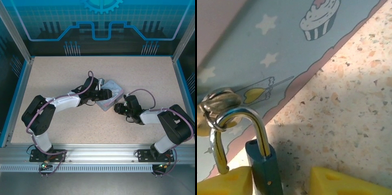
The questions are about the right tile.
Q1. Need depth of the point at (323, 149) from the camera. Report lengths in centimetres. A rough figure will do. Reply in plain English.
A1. The camera is separated from the point at (323, 149) by 10 centimetres.

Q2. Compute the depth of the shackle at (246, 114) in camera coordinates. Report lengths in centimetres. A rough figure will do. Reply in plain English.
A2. The shackle at (246, 114) lies at roughly 7 centimetres from the camera.

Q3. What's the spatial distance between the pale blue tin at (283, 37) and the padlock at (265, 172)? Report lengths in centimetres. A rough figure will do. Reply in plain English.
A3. The Euclidean distance from the pale blue tin at (283, 37) to the padlock at (265, 172) measures 5 centimetres.

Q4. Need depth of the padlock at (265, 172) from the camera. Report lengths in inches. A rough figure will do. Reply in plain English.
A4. The padlock at (265, 172) appears at a camera distance of 3 inches.

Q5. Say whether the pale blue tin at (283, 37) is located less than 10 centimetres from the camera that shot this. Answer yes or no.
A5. Yes

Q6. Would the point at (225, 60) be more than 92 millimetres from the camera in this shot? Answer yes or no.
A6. No

